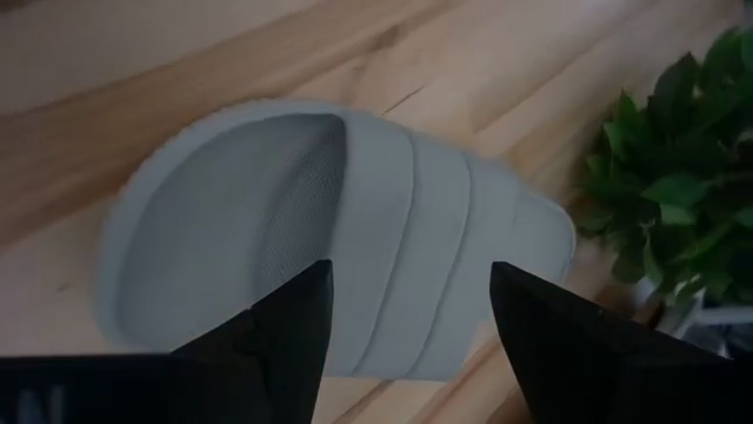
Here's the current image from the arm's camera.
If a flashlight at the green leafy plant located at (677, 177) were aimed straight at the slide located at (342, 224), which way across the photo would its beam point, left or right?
Left.
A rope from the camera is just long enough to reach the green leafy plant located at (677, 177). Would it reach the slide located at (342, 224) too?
Yes.
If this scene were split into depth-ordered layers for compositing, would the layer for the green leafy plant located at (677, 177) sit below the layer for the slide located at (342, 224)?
Yes.
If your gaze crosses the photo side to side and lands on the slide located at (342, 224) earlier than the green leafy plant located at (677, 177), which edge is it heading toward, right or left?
Right.
